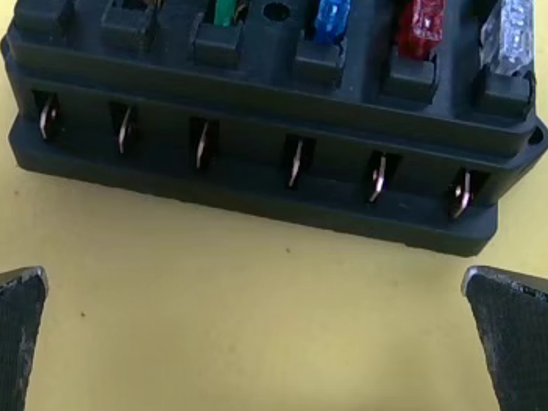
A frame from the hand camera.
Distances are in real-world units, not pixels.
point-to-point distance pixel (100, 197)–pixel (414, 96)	6.1 cm
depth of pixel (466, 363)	11.0 cm
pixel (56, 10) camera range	9.9 cm
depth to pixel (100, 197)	12.0 cm
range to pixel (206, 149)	11.3 cm
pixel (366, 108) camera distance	10.3 cm
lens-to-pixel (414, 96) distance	10.3 cm
